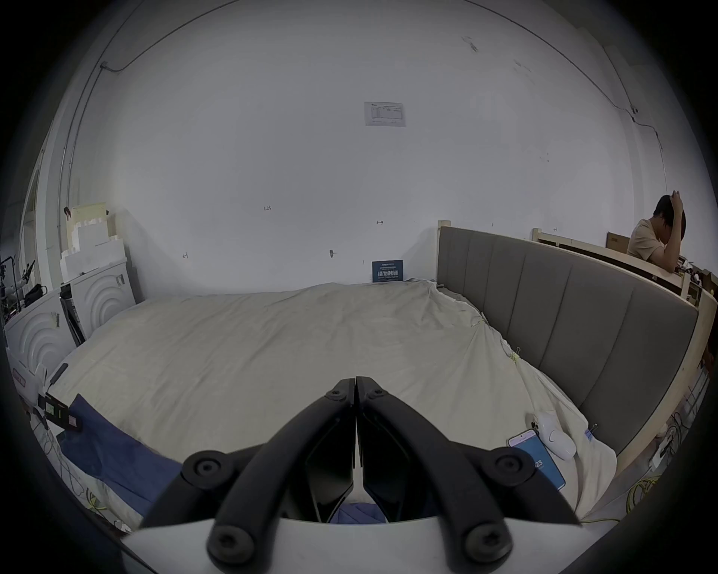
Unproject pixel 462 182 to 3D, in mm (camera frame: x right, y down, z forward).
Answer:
(603, -618, 1059)

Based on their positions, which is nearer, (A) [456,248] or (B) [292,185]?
(A) [456,248]

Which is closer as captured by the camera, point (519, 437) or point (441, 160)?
point (519, 437)

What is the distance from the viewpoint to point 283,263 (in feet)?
3.755

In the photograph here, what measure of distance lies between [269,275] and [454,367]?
1058 mm

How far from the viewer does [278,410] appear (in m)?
0.383

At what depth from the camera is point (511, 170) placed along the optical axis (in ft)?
3.385

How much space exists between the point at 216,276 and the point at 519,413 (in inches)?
59.37

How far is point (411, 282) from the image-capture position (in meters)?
1.110

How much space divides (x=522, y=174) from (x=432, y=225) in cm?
82.6

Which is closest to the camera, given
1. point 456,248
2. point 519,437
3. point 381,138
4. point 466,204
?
point 519,437

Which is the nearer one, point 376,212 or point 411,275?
point 376,212

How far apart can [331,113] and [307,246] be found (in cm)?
77.1

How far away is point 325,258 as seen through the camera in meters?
1.155

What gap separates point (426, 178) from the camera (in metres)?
1.047

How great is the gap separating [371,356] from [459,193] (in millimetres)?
1066

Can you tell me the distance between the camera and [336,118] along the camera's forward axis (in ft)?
2.977

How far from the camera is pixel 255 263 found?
1129 mm

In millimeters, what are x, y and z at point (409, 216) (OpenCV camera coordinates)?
(275, -395, 1112)

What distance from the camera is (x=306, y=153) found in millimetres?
963

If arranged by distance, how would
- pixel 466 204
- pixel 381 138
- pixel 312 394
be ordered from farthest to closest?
pixel 466 204 → pixel 381 138 → pixel 312 394

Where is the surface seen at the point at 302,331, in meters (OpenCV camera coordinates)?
(-0.191, 0.147, 0.685)

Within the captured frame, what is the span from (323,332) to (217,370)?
1.154 feet
